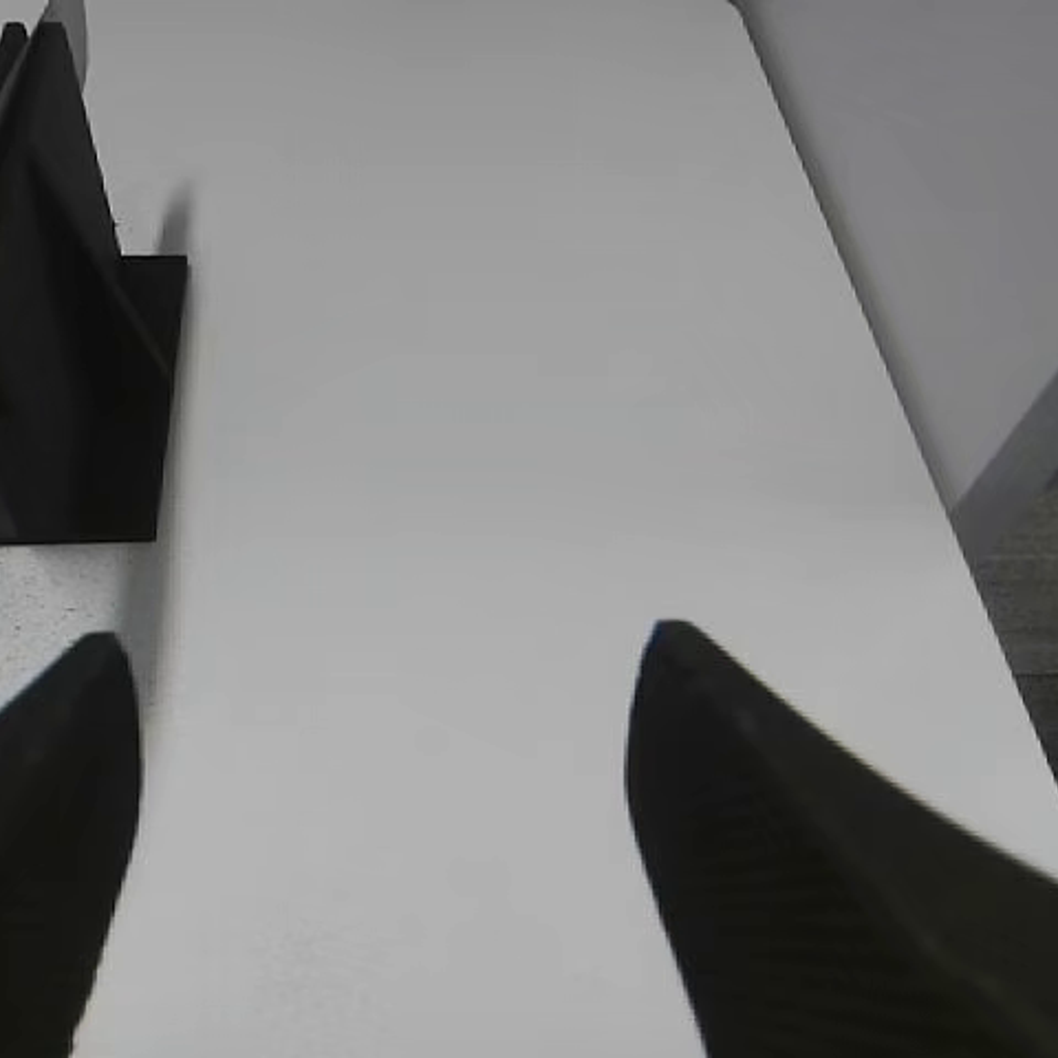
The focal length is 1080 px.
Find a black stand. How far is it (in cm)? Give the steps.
Location: (67, 329)
Endpoints: (36, 543), (88, 122)
Size in pixels = √((88 - 36)² + (543 - 122)²) = 424 px
Physical size ≈ 16.7 cm
Depth = focal length × physical size / size in pixels = 1080 × 16.7 / 424 = 42.5 cm
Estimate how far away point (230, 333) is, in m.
0.476
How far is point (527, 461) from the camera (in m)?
0.434
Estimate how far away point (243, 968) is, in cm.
32.0
